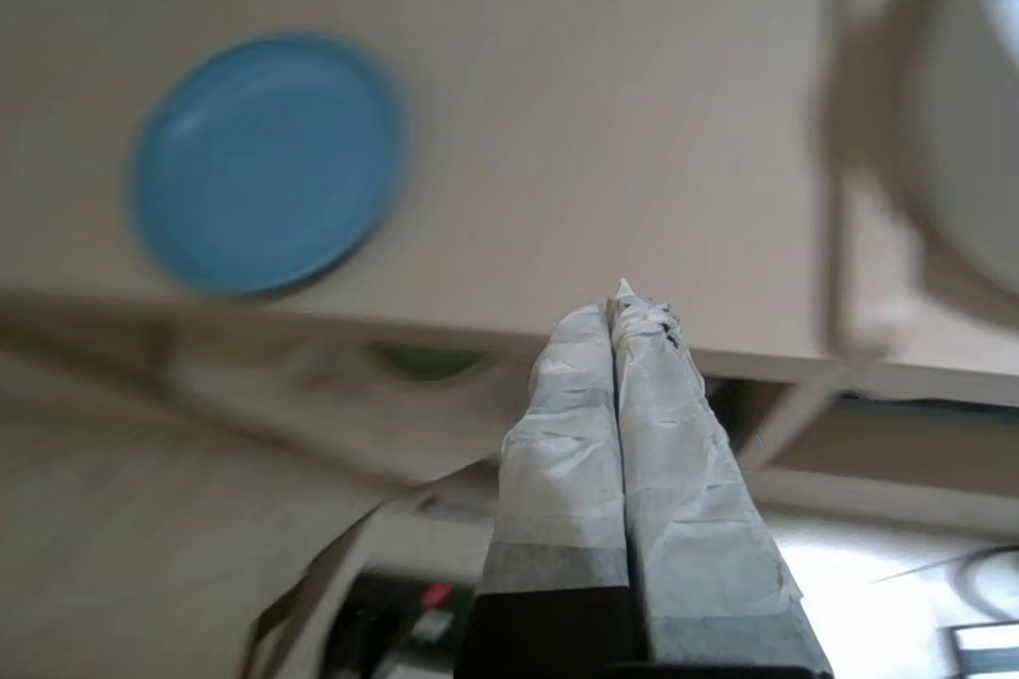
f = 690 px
Edge to edge, the plate spans 19.7 centimetres.
The camera sees the plate at a depth of 46.9 centimetres.
